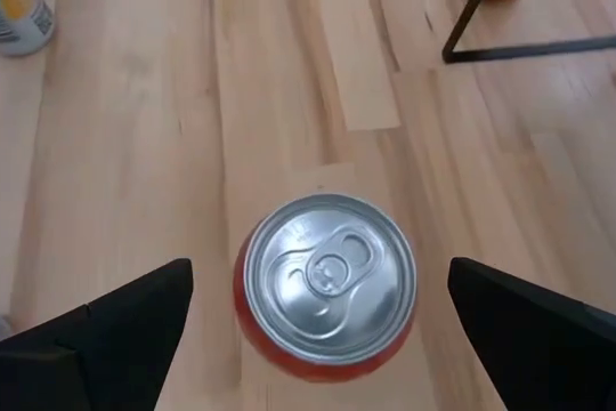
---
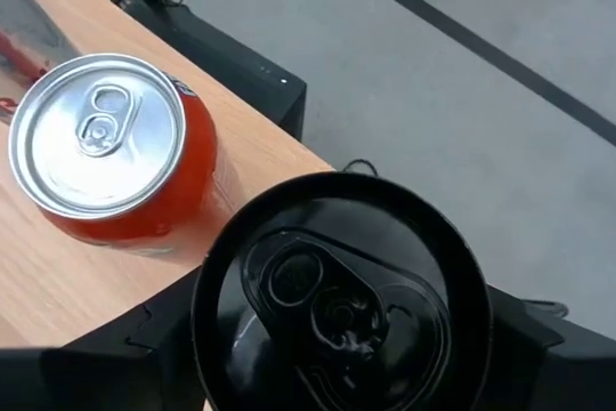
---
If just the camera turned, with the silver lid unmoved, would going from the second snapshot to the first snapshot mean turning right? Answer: no
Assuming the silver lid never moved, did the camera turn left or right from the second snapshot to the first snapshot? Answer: left
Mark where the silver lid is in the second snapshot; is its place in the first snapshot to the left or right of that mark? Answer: right
